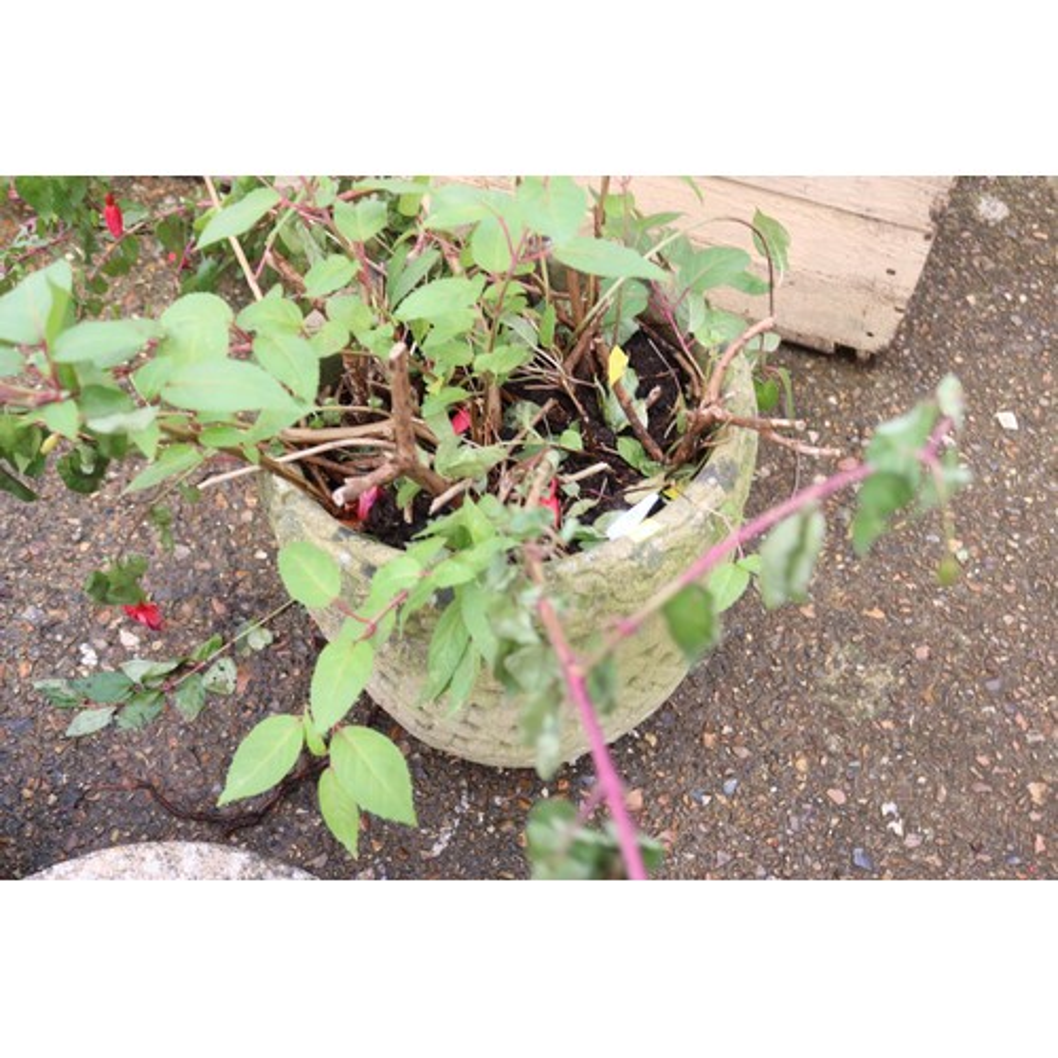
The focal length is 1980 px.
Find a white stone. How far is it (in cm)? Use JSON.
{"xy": [170, 864], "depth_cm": 170.3}
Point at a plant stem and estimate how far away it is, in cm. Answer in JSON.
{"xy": [589, 724], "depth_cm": 99.4}
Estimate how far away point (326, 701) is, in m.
1.381
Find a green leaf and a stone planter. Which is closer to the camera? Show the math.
Green leaf: at (225, 388), depth: about 126.3 cm
Stone planter: at (572, 578), depth: about 150.8 cm
Compare the depths: 126.3 < 150.8
Closer to the camera: green leaf
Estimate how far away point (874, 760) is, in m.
1.985
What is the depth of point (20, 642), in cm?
207.0
